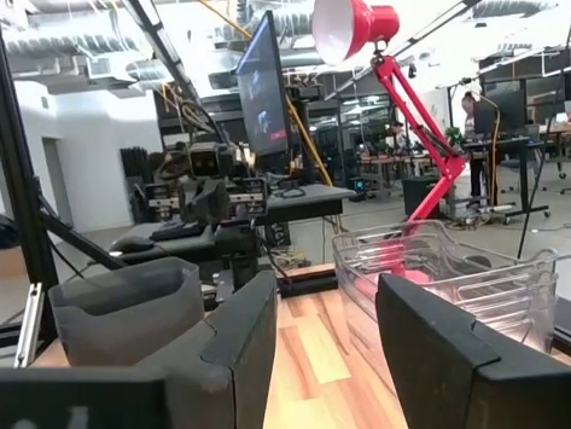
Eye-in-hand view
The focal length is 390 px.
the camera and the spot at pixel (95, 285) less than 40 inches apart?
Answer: yes
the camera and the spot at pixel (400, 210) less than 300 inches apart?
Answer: yes
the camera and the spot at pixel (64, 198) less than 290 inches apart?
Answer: yes
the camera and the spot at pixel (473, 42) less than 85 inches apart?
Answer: no
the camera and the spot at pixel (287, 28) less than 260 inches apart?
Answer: yes
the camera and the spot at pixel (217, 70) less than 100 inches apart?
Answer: no
